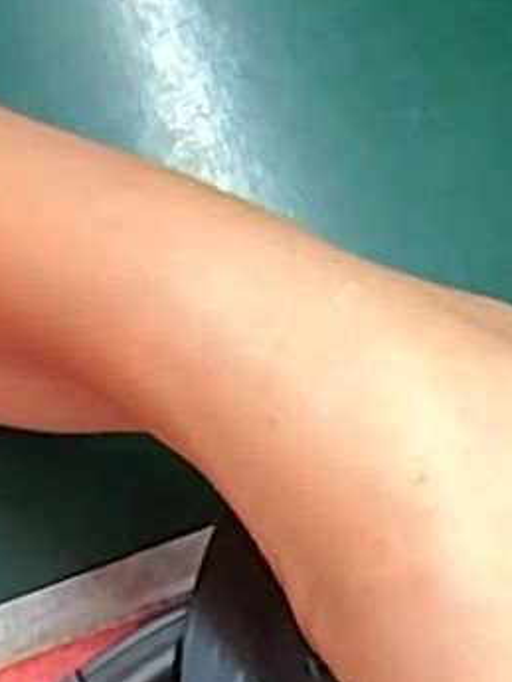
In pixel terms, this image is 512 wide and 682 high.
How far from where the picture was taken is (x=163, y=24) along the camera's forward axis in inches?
11.31

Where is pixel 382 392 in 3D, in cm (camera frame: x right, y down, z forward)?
(1.6, 0.6, 14.4)

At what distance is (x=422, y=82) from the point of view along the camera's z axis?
28.3 cm

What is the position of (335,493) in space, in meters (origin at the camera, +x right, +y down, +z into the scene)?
(0.010, 0.018, 0.143)

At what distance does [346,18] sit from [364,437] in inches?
6.88

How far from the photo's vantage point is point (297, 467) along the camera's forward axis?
0.144 metres

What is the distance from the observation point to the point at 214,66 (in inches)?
11.16

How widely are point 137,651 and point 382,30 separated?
6.51 inches

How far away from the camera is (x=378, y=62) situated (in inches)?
11.22

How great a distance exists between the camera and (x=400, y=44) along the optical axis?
286 mm

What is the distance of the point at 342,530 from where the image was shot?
0.466 ft

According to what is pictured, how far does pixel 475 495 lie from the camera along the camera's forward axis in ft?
0.456

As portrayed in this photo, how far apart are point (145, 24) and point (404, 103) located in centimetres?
6.9

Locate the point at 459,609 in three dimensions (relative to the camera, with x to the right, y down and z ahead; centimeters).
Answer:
(2.4, 3.1, 13.8)

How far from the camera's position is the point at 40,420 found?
210mm

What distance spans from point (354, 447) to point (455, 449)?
12 millimetres
